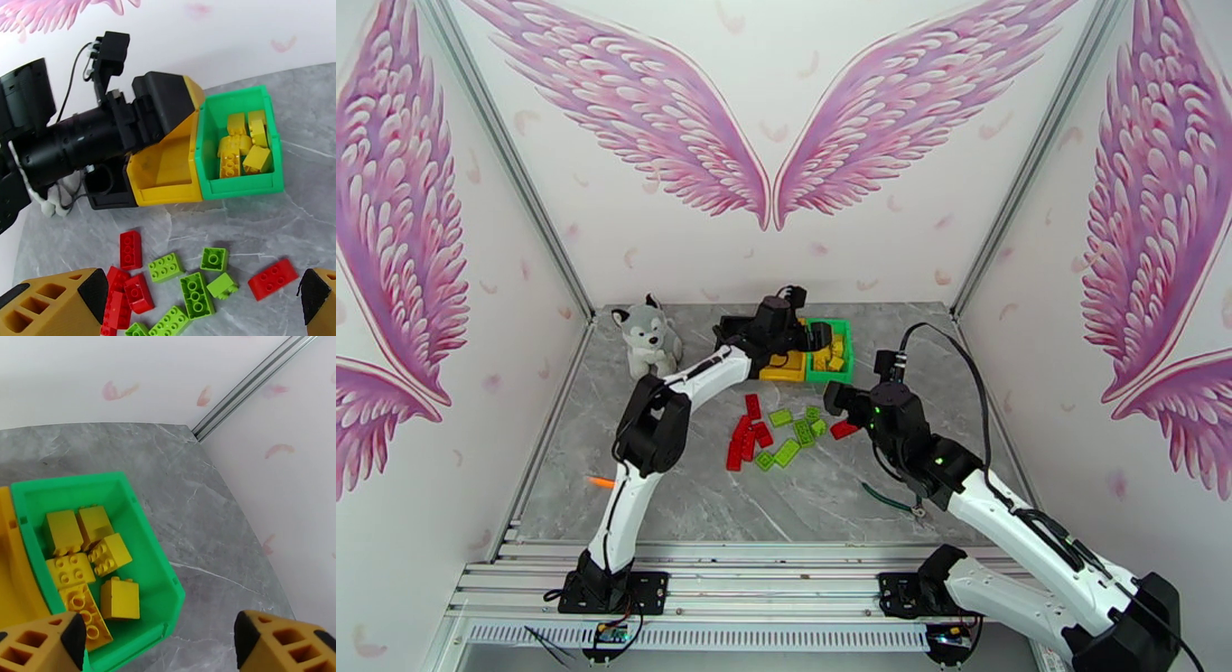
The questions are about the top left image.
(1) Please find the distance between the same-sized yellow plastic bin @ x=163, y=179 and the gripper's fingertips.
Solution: 0.357m
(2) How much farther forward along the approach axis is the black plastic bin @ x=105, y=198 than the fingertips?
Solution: 0.286m
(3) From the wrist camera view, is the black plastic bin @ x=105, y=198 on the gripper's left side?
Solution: yes
